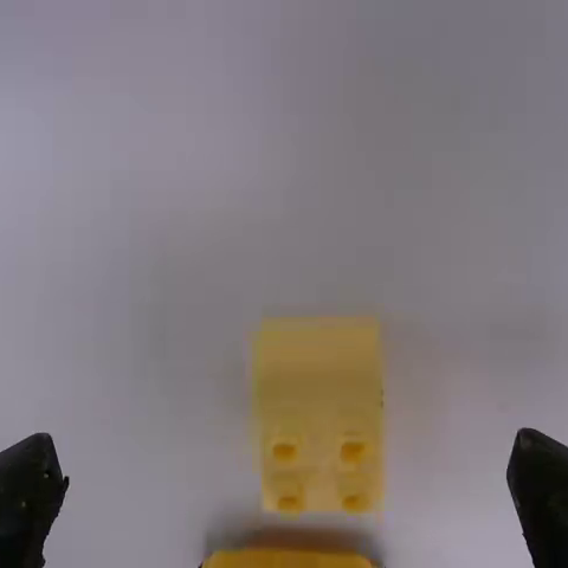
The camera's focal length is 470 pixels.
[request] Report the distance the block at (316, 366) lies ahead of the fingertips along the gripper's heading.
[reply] 0.9 in
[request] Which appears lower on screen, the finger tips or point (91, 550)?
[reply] point (91, 550)
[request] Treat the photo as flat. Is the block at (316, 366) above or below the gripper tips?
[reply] above
